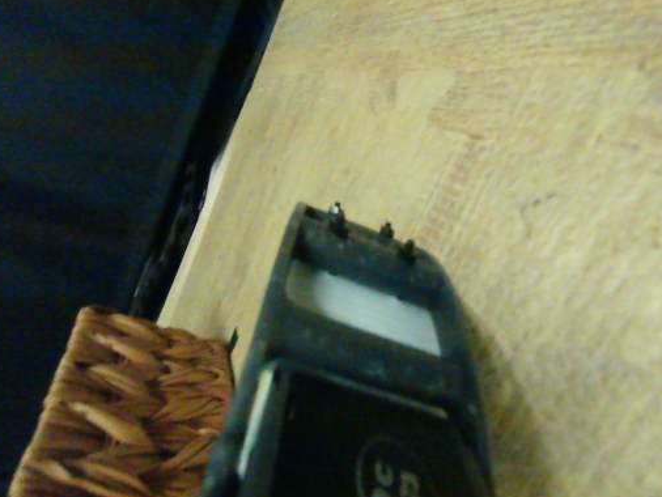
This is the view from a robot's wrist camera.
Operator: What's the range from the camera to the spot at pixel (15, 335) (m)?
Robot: 0.484 m.
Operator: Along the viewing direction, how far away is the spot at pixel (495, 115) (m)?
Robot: 0.118 m.
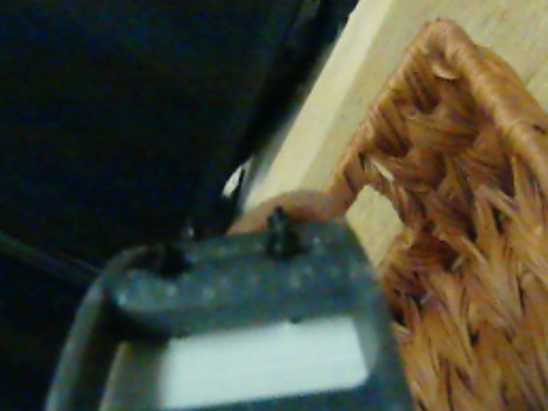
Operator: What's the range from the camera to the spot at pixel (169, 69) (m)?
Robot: 0.533 m.
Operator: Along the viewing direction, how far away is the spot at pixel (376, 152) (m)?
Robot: 0.255 m.
